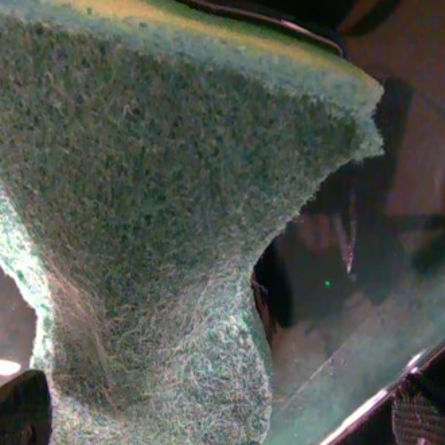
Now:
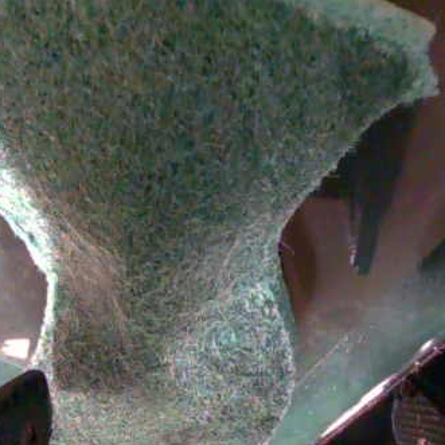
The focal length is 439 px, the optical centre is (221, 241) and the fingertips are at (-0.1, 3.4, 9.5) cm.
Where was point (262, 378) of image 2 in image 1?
[240, 405]
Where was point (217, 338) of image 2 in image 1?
[194, 369]
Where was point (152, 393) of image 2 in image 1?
[134, 425]
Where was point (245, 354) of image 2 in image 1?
[222, 382]
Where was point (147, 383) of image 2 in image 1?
[129, 416]
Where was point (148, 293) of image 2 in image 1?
[127, 333]
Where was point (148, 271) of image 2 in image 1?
[126, 312]
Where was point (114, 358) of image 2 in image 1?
[98, 391]
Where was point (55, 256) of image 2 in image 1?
[43, 293]
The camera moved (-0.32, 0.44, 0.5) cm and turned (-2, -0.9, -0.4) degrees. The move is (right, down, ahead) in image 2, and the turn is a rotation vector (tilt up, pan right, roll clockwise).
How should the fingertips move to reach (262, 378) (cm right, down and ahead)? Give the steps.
Same point in image 1: (240, 405)
Lens distortion: small
Corrected for the turn = (240, 405) rotated by (2, 0.9, 0.4) degrees = (246, 388)
Shift in x = 246 − 262 = -16 px
Pixels from centre = 246 − 221 = 25 px
Depth = (focal length × move right − pixels from centre × move ahead) ÷ shift = (439 × (-0.32) − 25 × 0.5) ÷ (-16) = (-140.48 − 12.5) ÷ (-16) = -152.98 ÷ (-16) = 9.6 cm
Right of the camera = (x − centre x) × depth ÷ focal length = (262 − 221) × 9.6 ÷ 439 = 0.9 cm
Down from the camera = (y − centre y) × depth ÷ focal length = (378 − 241) × 9.6 ÷ 439 = 3.0 cm
From the fingertips = (right, down, depth) − fingertips = (0.9, 3.0, 9.6) − (-0.1, 3.4, 9.5) = (1.0, -0.4, 0.1) cm
Between the fingers? yes
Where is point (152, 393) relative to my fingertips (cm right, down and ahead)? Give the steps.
Same point in image 1: (134, 425)
Lens distortion: small, but the point shifts too little to triangulate reliably
Depth by eye ≈ 9.4 cm
Right of the camera = (x − centre x) × depth ÷ focal length = (152 − 221) × 9.4 ÷ 439 = -1.5 cm
Down from the camera = (y − centre y) × depth ÷ focal length = (393 − 241) × 9.4 ÷ 439 = 3.3 cm
From the fingertips = (right, down, depth) − fingertips = (-1.5, 3.3, 9.4) − (-0.1, 3.4, 9.5) = (-1.4, -0.1, -0.1) cm
Between the fingers? yes
